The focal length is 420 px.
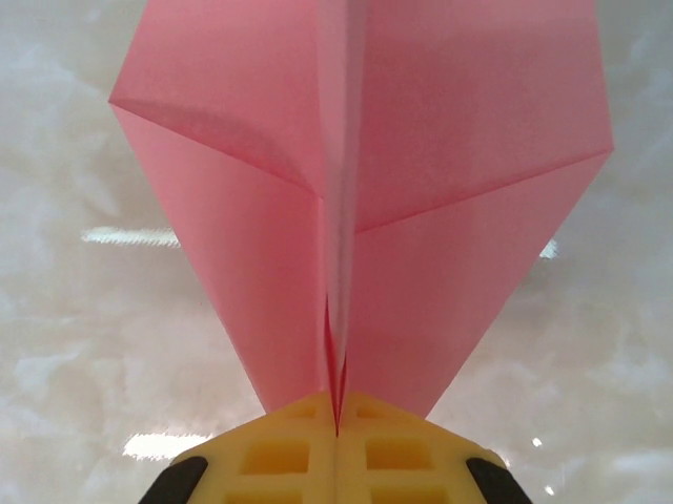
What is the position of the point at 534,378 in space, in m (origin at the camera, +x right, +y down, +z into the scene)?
(0.061, 0.038, 0.126)

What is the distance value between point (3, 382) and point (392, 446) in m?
0.135

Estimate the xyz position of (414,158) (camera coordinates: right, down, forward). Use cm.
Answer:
(2.0, -2.6, 10.8)

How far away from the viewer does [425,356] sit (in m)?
0.107

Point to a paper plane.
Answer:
[358, 189]

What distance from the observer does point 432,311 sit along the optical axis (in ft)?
0.348

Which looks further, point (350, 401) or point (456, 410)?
point (456, 410)

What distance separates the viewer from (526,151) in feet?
0.358

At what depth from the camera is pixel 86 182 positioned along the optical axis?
0.124 m

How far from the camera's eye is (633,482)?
129mm

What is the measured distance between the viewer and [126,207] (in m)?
0.125

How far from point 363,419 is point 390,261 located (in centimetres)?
4.1

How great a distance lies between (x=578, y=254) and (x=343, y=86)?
0.273 ft

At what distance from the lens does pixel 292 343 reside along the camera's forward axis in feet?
0.357

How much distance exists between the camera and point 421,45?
0.359 ft

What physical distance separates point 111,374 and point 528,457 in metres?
0.136

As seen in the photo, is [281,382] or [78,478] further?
[78,478]

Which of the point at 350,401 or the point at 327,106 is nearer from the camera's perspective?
the point at 350,401
